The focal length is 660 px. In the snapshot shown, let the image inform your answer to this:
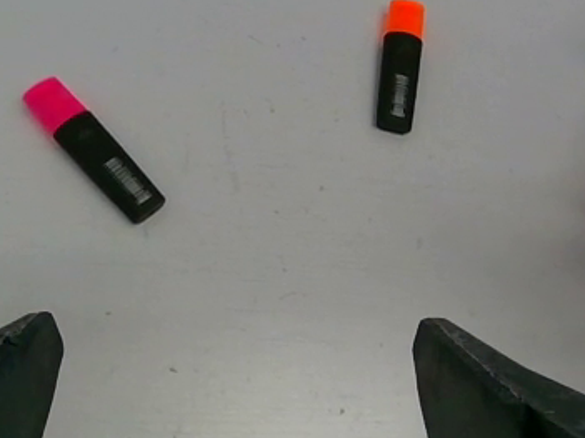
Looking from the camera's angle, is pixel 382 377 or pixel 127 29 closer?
pixel 382 377

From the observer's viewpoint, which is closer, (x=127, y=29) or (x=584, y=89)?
(x=127, y=29)

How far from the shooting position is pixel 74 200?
14.79 inches

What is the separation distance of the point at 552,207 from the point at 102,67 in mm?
309

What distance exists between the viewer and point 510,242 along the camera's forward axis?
42.6 cm

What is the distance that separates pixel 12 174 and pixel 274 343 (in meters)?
0.181

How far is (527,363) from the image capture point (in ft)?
1.282

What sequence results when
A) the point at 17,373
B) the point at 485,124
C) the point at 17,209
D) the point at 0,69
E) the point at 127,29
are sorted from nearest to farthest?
the point at 17,373 → the point at 17,209 → the point at 0,69 → the point at 127,29 → the point at 485,124

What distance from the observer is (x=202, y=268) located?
374mm

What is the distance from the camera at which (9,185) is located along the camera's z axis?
1.218 feet

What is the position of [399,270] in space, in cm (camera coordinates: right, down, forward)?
(6.4, 3.2, 40.0)

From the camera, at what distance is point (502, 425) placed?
0.318 feet

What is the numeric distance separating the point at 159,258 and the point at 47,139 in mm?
102

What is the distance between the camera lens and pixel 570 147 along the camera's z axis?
472 mm

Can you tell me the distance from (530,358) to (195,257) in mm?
208

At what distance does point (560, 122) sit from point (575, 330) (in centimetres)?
15.6

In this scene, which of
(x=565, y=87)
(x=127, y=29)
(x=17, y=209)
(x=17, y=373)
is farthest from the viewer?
(x=565, y=87)

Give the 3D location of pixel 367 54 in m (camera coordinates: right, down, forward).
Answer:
(0.052, -0.115, 0.470)

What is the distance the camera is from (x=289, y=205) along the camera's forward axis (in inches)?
15.91

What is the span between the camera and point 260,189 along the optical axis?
15.93 inches

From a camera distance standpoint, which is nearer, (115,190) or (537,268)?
(115,190)

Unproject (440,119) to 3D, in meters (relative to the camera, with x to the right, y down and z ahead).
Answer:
(0.101, -0.068, 0.458)

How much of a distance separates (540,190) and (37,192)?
1.061ft
